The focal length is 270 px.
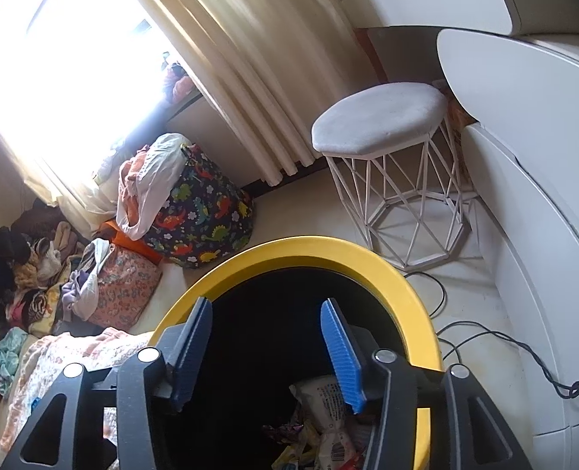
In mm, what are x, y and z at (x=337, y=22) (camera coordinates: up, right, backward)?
(826, 209, -773)

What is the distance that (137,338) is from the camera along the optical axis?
0.317 metres

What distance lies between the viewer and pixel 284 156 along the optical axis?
116.2 centimetres

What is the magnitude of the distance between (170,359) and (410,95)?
0.663 metres

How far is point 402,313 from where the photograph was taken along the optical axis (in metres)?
0.144

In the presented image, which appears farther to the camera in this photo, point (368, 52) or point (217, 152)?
point (217, 152)

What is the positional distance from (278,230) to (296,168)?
0.301 metres

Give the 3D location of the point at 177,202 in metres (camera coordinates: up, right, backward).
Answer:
(0.135, -0.451, -1.005)

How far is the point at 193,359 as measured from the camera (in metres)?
0.085

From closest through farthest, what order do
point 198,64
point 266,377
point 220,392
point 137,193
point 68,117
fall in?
1. point 220,392
2. point 266,377
3. point 198,64
4. point 137,193
5. point 68,117

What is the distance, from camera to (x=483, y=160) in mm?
406

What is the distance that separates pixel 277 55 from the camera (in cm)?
90.4

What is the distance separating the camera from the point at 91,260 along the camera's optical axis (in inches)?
47.38

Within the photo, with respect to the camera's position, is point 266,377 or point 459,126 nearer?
point 266,377

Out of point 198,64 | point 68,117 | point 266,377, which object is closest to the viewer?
point 266,377

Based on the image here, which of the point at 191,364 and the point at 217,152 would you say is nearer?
the point at 191,364

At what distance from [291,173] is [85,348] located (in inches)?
42.24

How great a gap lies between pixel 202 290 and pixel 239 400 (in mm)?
153

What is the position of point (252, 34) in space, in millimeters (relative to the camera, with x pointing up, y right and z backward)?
(805, -129, -830)

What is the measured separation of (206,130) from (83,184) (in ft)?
3.079

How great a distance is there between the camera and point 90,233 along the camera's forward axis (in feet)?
4.784

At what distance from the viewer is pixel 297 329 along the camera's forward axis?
286 millimetres

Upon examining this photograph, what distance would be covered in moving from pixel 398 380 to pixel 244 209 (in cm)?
125.6
